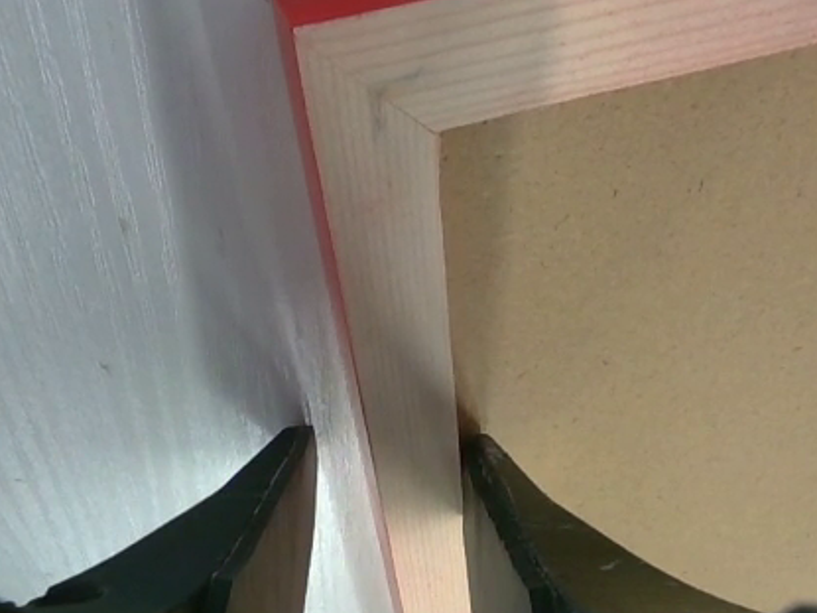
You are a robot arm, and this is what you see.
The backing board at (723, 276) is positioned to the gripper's right.
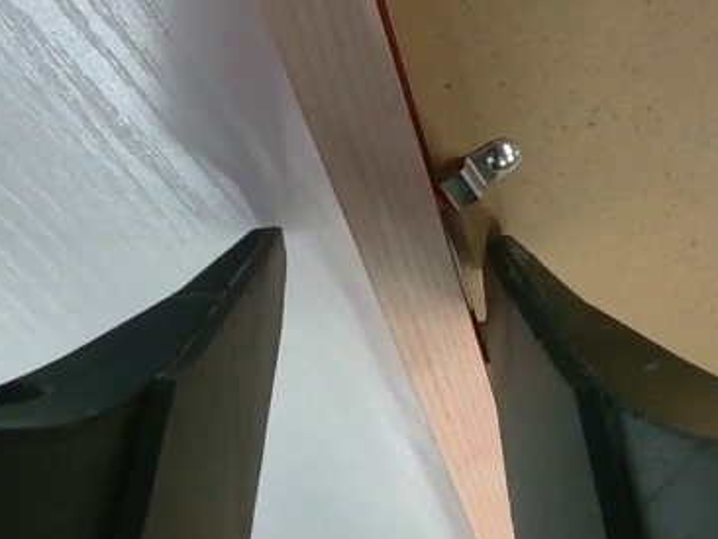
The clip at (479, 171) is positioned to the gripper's right.
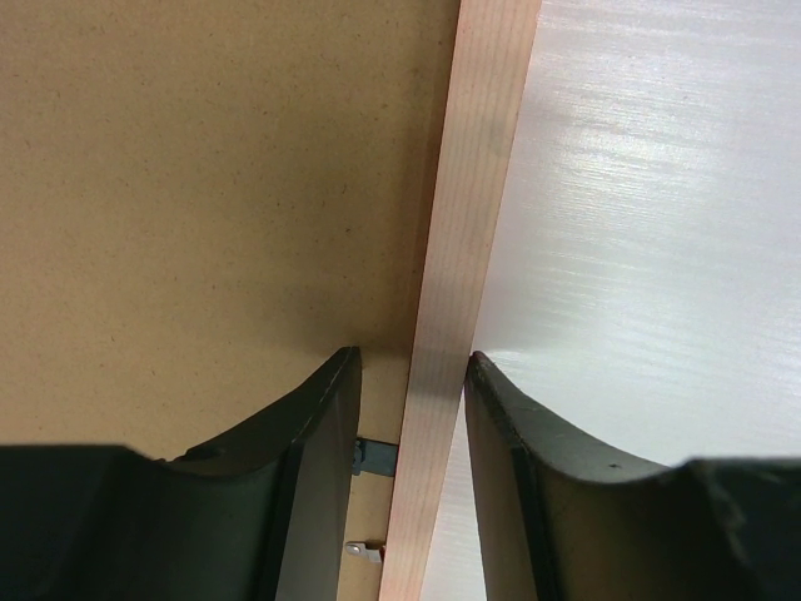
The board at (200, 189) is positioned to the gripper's left.
